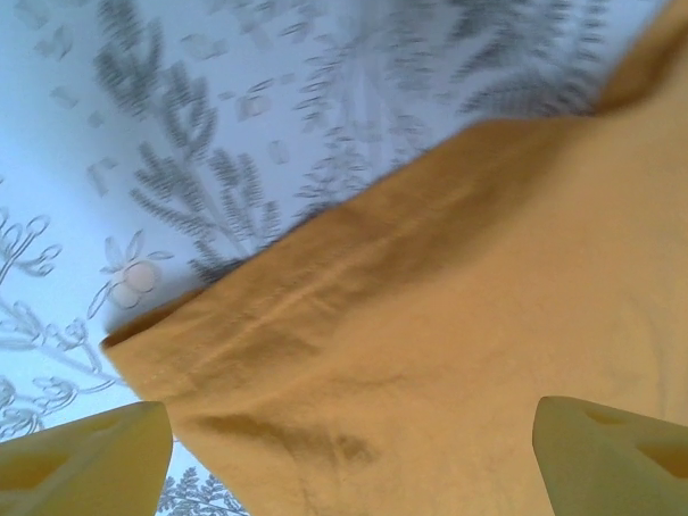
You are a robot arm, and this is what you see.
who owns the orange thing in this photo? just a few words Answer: can't tell from the photo
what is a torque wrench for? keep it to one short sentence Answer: it tightens bolts to a set amount of torque.
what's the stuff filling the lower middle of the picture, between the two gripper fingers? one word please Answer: fabric
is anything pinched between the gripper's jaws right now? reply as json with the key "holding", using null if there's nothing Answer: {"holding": null}
From the camera's point of view, is the spot at (x=375, y=138) more than 6.6cm away? Answer: Yes
am i right that the spot at (x=430, y=347) is further from camera than the spot at (x=123, y=467) Answer: Yes
30cm: is the spot at (x=271, y=50) farther than that from the camera? Answer: No
